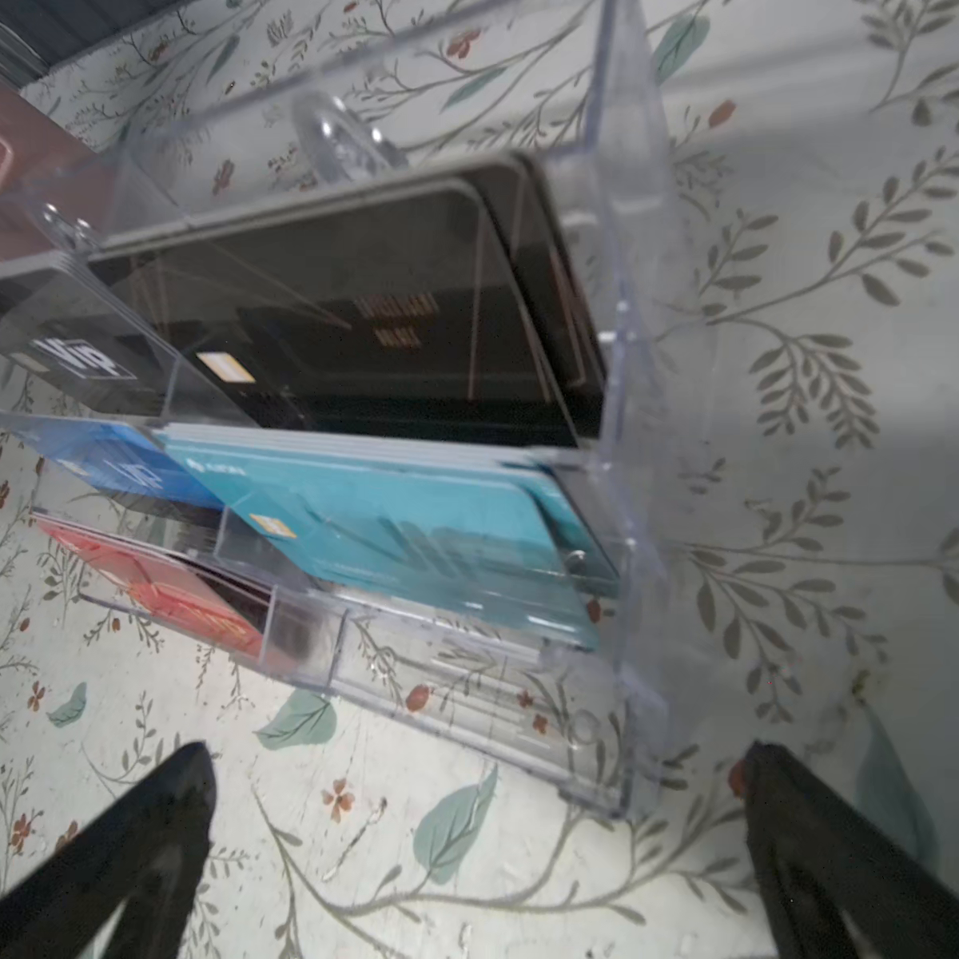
Check whether the blue credit card at <102, 451> sits less than 2.2 inches away from the jaw tips.
no
